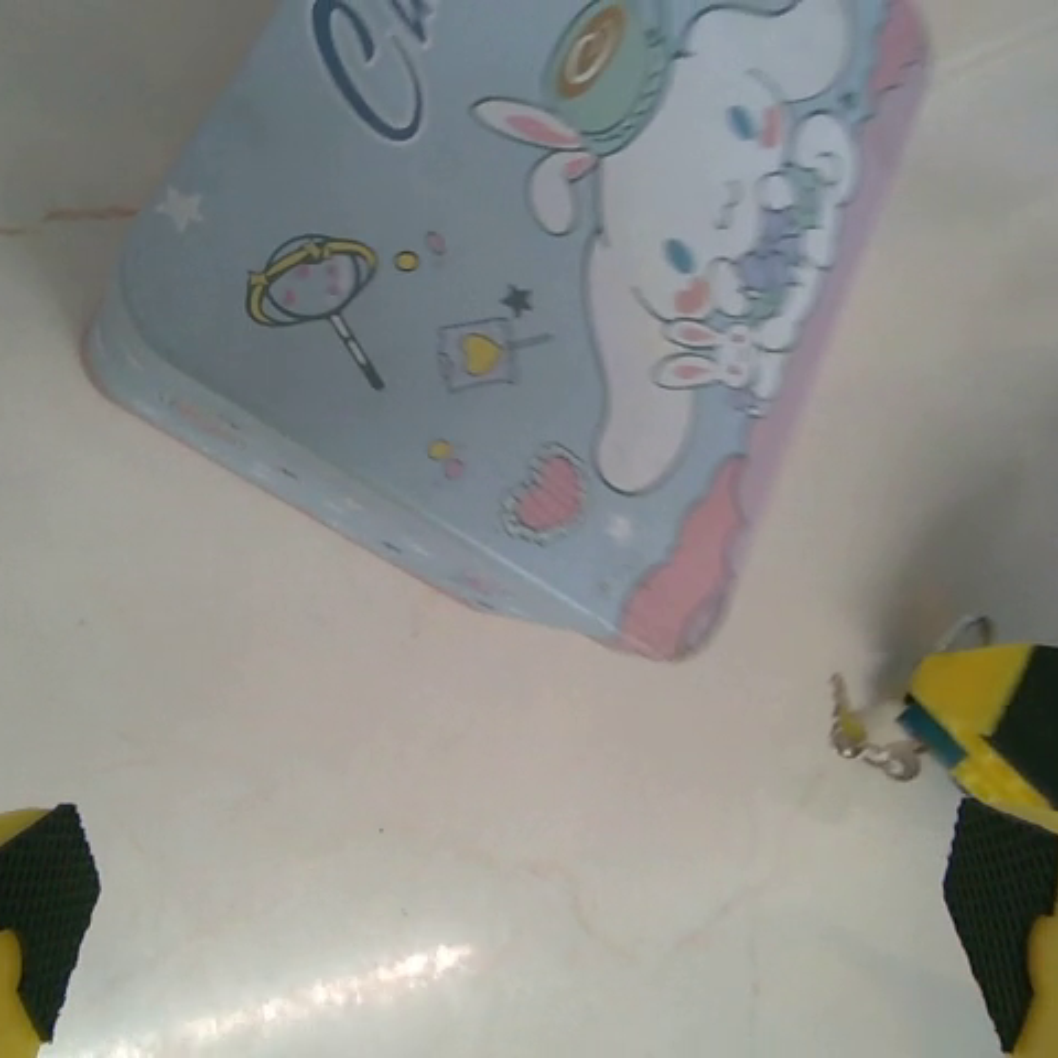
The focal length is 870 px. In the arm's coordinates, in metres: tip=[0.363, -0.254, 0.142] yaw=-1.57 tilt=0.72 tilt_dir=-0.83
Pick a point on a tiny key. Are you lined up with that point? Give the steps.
Tiny key: pixel (851, 719)
Spot straight below the gripper: (217, 691)
Offset right in the image ≈ 0.225 m
Offset up in the image ≈ -0.033 m
Image right, in the arm's axes = (cos(yaw), sin(yaw)) = (cos(-1.57), sin(-1.57)) = (0.001, -1.000)
Image up, in the arm's axes = (-sin(yaw), cos(yaw)) = (1.000, 0.001)
Move = offset right · image right + offset up · image up = 0.225 · (0.001, -1.000) + (-0.033) · (1.000, 0.001) = (-0.033, -0.225) m
Target = tip + move = (0.363, -0.254) + (-0.033, -0.225) = (0.330, -0.479) m
Length of the move = √((-0.033)² + (-0.225)²) = 0.227 m
Lined up (within 0.02 m)? 0.227 ≥ 0.02, so no
